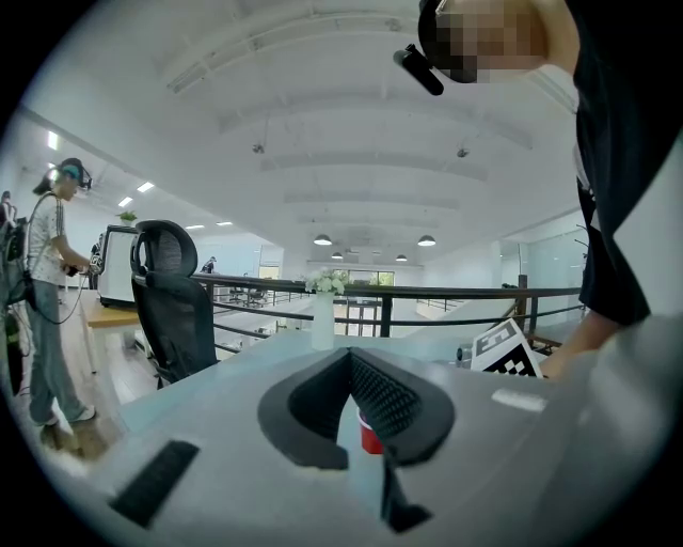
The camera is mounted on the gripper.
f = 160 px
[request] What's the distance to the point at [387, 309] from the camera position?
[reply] ~1.00 m
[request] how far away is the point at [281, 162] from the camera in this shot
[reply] ~3.20 m
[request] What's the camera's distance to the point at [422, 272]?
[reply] ~6.29 m
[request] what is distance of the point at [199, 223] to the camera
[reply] ~4.38 m
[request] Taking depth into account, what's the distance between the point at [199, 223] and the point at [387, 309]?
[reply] ~6.66 m
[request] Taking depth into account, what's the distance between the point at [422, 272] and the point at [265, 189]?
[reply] ~6.24 m
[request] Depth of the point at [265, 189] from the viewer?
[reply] ~3.67 m
